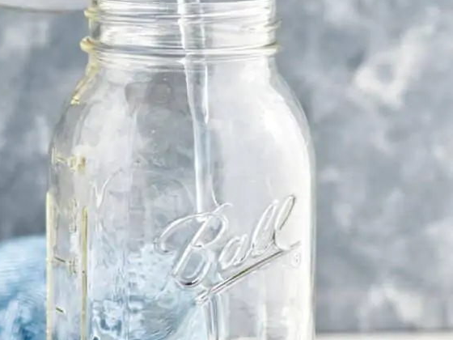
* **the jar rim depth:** 732 mm.
